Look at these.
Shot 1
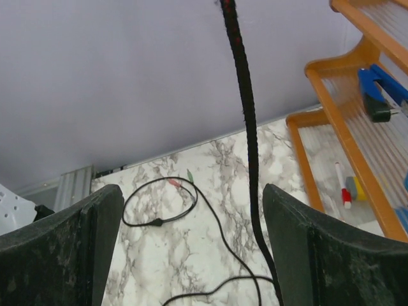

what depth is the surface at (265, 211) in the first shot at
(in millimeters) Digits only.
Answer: 141
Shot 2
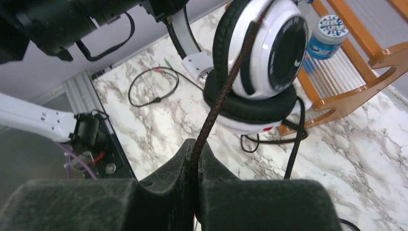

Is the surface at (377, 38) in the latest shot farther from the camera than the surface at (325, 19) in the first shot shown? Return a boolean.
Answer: false
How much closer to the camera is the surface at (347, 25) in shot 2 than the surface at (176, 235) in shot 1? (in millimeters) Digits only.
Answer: 223
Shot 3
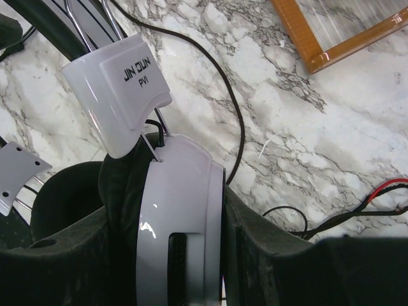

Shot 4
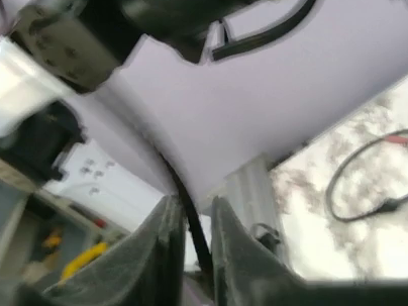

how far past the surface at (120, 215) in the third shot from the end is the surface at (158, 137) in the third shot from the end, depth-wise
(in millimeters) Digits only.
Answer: 579
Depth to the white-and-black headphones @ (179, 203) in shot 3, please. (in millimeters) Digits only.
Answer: 110
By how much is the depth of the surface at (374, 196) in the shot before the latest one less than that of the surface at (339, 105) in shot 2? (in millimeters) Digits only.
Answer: 132
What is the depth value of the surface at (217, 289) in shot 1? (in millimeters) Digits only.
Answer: 459
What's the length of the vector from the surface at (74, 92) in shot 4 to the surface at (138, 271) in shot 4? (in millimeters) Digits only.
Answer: 220
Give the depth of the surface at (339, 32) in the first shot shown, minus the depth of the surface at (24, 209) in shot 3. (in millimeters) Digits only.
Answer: 336
